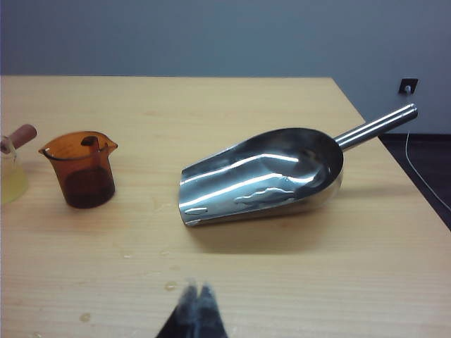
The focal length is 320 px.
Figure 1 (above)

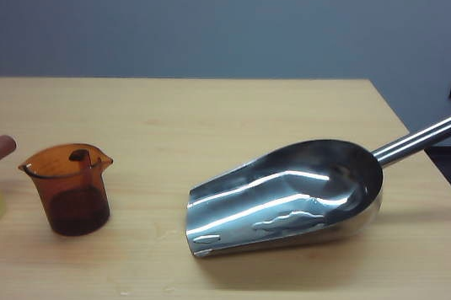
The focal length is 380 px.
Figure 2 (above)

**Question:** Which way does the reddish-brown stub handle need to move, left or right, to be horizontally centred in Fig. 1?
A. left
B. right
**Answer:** B

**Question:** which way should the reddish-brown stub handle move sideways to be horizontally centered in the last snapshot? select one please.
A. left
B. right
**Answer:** B

